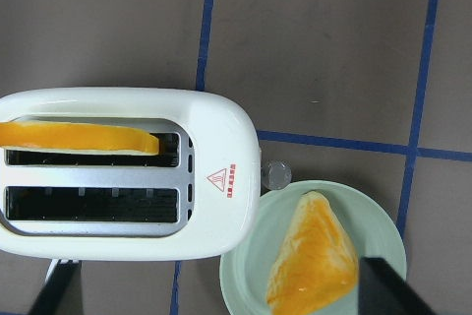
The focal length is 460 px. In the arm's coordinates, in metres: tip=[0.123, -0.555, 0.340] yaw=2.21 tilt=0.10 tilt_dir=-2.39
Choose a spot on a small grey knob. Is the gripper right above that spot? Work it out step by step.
Small grey knob: pixel (275, 172)
Going straight down, the gripper lands at: (203, 178)
Error right in the picture ~ 0.058 m
Error up in the picture ~ -0.001 m
Picture right, in the arm's axes = (cos(yaw), sin(yaw)) = (cos(2.21), sin(2.21)) = (-0.597, 0.803)
Picture up, in the arm's axes = (-sin(yaw), cos(yaw)) = (-0.803, -0.597)
Move = error right * picture right + error up * picture up = 0.058 * (-0.597, 0.803) + (-0.001) * (-0.803, -0.597) = (-0.034, 0.047) m
New position = tip + move = (0.123, -0.555) + (-0.034, 0.047) = (0.089, -0.508) m
Length of the move = sqrt((-0.034)**2 + 0.047**2) = 0.058 m
Lined up (within 0.02 m)? 0.058 >= 0.02, so no
